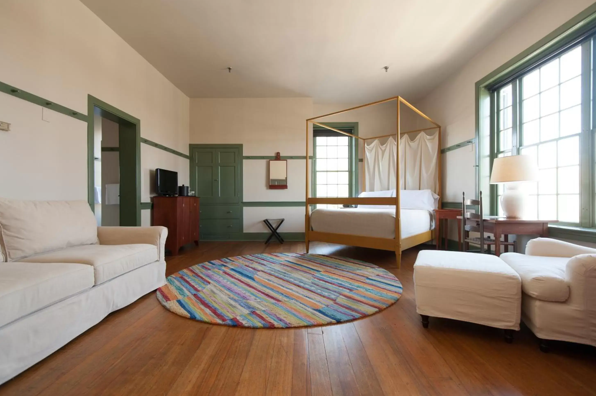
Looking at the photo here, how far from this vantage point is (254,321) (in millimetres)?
1817

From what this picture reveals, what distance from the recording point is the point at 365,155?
5641mm

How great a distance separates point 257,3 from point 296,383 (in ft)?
11.4

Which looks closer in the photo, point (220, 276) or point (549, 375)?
point (549, 375)

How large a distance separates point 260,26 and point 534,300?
376cm

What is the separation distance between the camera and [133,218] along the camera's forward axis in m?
3.67

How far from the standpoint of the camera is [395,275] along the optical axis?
295 centimetres

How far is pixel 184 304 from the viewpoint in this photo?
212 cm

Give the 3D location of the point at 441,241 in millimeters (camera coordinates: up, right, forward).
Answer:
(-782, 2580, 4502)

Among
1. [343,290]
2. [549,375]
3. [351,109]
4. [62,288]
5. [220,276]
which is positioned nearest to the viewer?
[549,375]

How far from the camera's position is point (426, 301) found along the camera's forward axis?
1744 millimetres

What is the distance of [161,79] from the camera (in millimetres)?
4419

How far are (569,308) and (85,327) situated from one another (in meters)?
2.95

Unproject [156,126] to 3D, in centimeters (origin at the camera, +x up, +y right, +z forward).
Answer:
(122, -241, 423)

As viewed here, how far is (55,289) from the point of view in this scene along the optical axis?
4.76 ft

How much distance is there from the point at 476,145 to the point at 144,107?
5.13 metres

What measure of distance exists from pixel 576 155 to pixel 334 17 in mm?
2994

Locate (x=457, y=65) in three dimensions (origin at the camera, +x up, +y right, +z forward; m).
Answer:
(2.16, 2.60, 4.10)

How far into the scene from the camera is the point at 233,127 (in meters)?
5.44

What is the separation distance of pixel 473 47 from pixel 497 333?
12.5 feet

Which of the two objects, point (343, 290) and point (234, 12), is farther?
point (234, 12)

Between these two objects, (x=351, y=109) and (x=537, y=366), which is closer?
(x=537, y=366)

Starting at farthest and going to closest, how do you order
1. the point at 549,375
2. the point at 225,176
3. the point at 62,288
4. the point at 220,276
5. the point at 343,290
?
1. the point at 225,176
2. the point at 220,276
3. the point at 343,290
4. the point at 62,288
5. the point at 549,375
